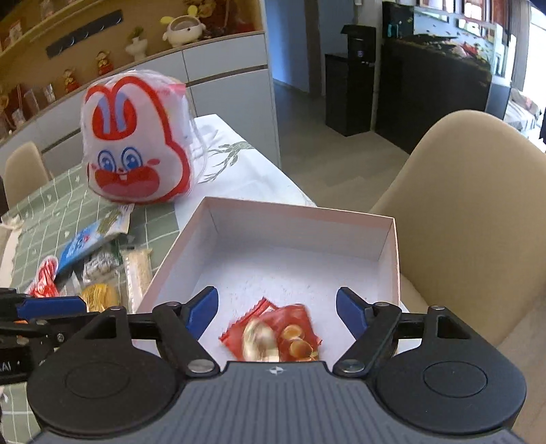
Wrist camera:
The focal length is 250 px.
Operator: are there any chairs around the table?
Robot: yes, there are
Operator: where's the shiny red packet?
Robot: inside the open pale bin
Operator: What's the depth to the point at <310, 321> (centimetres)? Round it.
Robot: approx. 21 centimetres
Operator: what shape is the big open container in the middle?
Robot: it's roughly rectangular with rounded corners.
Operator: Find the distance between the open pink box at <389, 246> and the camera. Measure in centimetres. Round it.
Robot: approx. 22 centimetres
